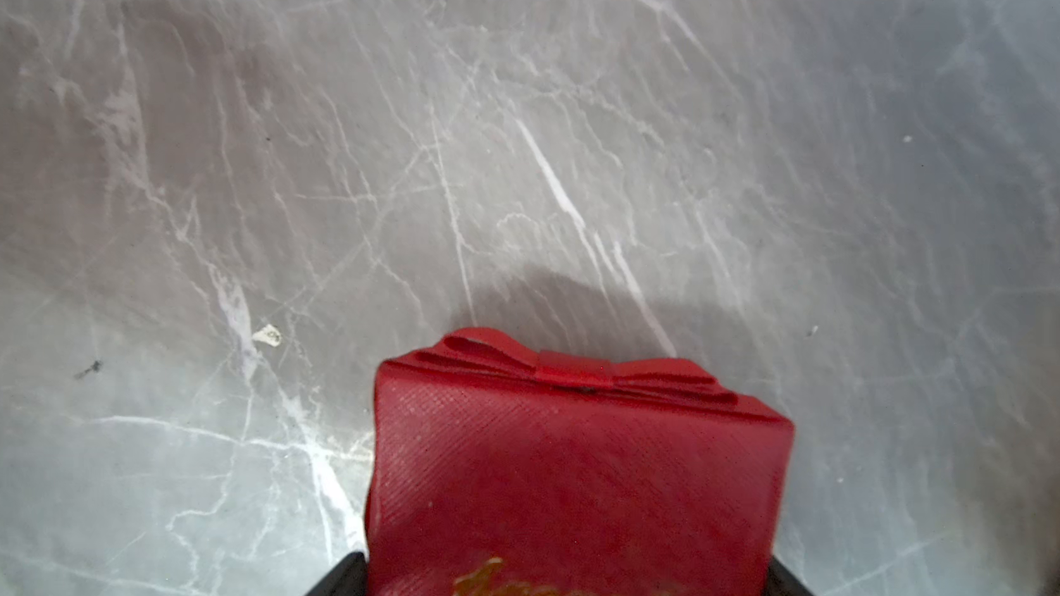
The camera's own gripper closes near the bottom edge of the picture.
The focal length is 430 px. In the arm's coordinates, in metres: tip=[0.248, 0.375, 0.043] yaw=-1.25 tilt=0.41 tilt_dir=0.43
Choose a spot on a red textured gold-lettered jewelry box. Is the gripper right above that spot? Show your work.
Red textured gold-lettered jewelry box: pixel (576, 494)
Where the gripper would land: (560, 574)
Error right in the picture ≈ 0.004 m
Error up in the picture ≈ 0.021 m
Picture right, in the arm's axes = (cos(yaw), sin(yaw)) = (cos(-1.25), sin(-1.25)) = (0.315, -0.949)
Picture up, in the arm's axes = (-sin(yaw), cos(yaw)) = (0.949, 0.315)
Move = error right × picture right + error up × picture up = 0.004 × (0.315, -0.949) + 0.021 × (0.949, 0.315) = (0.021, 0.003) m
Goal = tip + move = (0.248, 0.375) + (0.021, 0.003) = (0.269, 0.378) m
Length of the move = √(0.021² + 0.003²) = 0.021 m
Lined up (within 0.02 m)? 0.021 ≥ 0.02, so no
